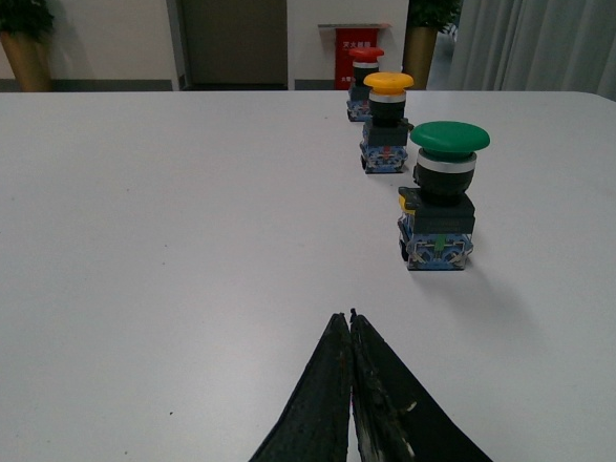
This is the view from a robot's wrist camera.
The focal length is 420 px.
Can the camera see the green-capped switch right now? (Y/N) Y.
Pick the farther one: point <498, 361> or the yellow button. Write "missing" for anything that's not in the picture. yellow button
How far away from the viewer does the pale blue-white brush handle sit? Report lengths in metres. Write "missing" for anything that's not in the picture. missing
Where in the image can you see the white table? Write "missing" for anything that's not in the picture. <178, 238>
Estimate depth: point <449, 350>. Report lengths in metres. 0.195
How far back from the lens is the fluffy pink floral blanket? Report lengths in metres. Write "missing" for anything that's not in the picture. missing
